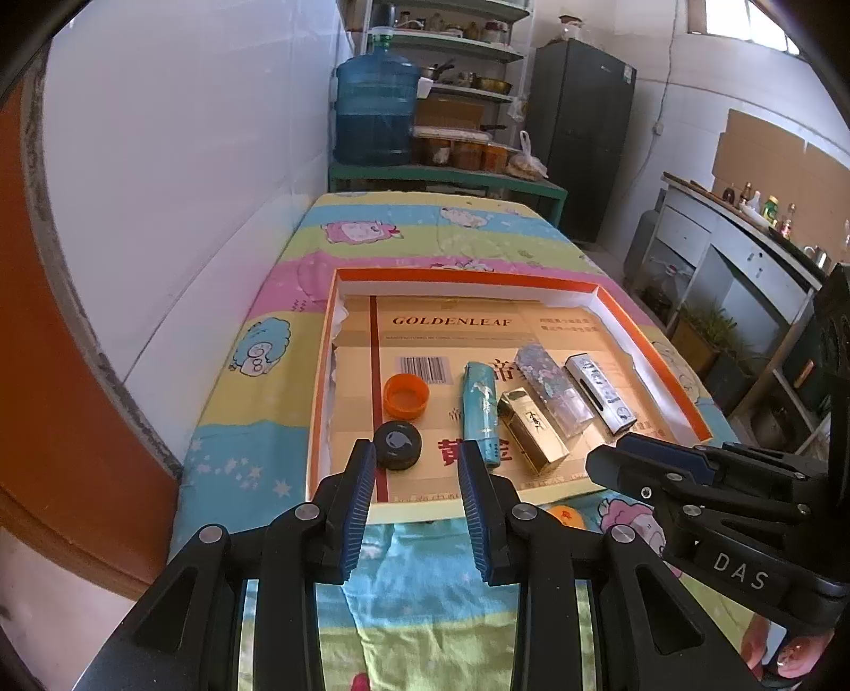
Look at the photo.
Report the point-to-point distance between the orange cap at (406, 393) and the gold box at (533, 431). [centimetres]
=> 9 centimetres
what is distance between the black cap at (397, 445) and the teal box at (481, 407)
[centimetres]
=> 6 centimetres
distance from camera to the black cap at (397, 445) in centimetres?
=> 19 centimetres
